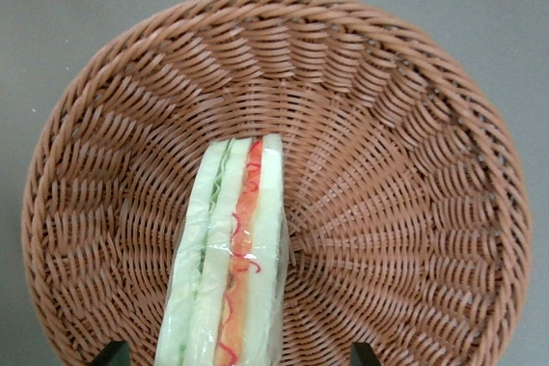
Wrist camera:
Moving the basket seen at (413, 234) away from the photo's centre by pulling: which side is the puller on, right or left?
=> right
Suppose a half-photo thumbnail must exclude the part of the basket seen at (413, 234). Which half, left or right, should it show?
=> left
